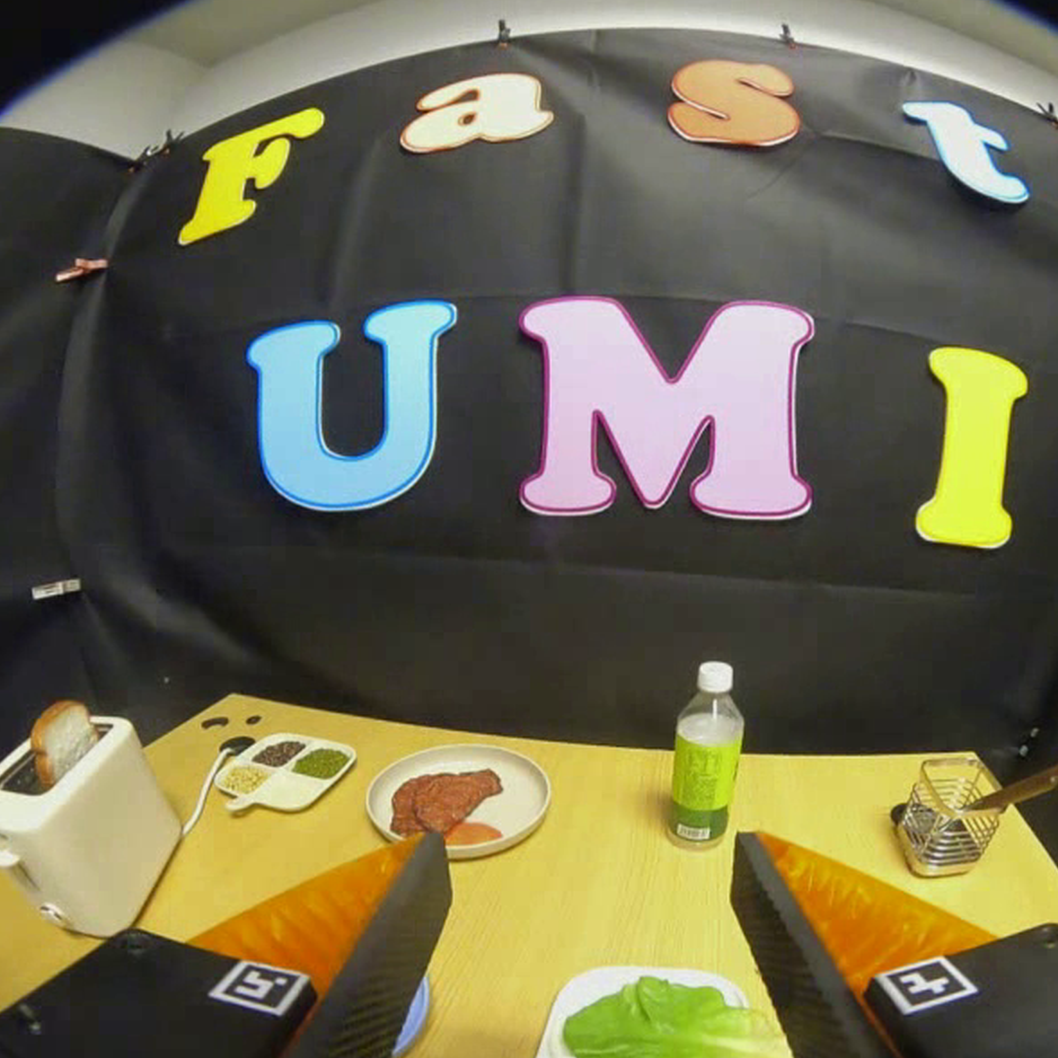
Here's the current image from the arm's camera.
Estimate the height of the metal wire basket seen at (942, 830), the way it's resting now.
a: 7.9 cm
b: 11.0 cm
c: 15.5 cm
b
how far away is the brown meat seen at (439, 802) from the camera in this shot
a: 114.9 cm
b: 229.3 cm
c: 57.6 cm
c
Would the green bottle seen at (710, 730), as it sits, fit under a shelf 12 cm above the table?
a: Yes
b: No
b
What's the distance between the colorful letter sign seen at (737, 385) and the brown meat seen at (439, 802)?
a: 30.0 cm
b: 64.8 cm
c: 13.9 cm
b
